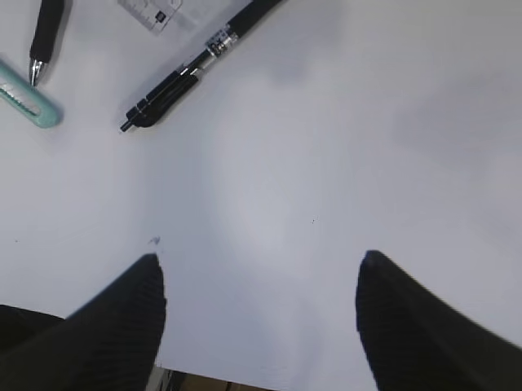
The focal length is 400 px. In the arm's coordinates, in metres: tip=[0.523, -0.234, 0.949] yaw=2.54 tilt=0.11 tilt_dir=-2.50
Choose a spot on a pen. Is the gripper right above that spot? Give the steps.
Pen: at (38, 54)
Where the gripper would land: (246, 143)
Gap right in the picture ≈ -0.123 m
Gap up in the picture ≈ 0.057 m
Picture right, in the arm's axes = (cos(yaw), sin(yaw)) = (cos(2.54), sin(2.54)) = (-0.824, 0.566)
Picture up, in the arm's axes = (-sin(yaw), cos(yaw)) = (-0.566, -0.824)
Move = gap right × picture right + gap up × picture up = -0.123 × (-0.824, 0.566) + 0.057 × (-0.566, -0.824) = (0.069, -0.117) m
Target = tip + move = (0.523, -0.234) + (0.069, -0.117) = (0.592, -0.351) m
Length of the move = √(0.069² + (-0.117)²) = 0.136 m
Lined up (within 0.02 m)? 0.136 ≥ 0.02, so no
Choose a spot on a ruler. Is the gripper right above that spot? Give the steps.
Ruler: at (152, 14)
Where the gripper would land: (246, 143)
Gap right in the picture ≈ -0.052 m
Gap up in the picture ≈ 0.079 m
Picture right, in the arm's axes = (cos(yaw), sin(yaw)) = (cos(2.54), sin(2.54)) = (-0.824, 0.566)
Picture up, in the arm's axes = (-sin(yaw), cos(yaw)) = (-0.566, -0.824)
Move = gap right × picture right + gap up × picture up = -0.052 × (-0.824, 0.566) + 0.079 × (-0.566, -0.824) = (-0.002, -0.095) m
Target = tip + move = (0.523, -0.234) + (-0.002, -0.095) = (0.521, -0.329) m
Length of the move = √((-0.002)² + (-0.095)²) = 0.095 m
Lined up (within 0.02 m)? 0.095 ≥ 0.02, so no
